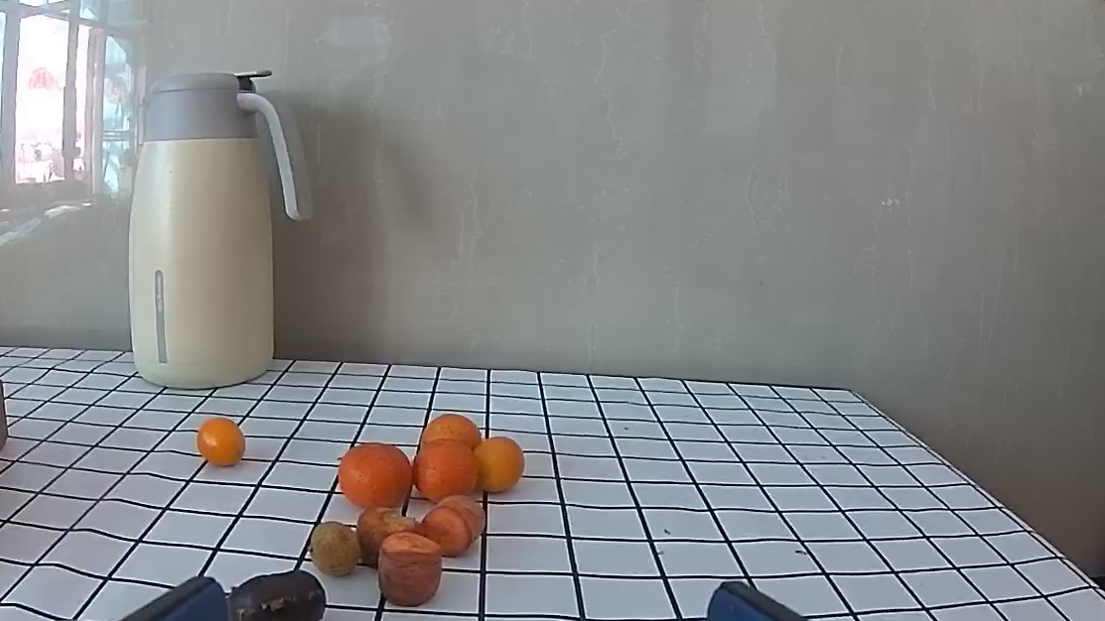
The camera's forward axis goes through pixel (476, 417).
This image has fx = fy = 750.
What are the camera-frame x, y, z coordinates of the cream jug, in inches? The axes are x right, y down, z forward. (-8.9, -6.6, 22.5)
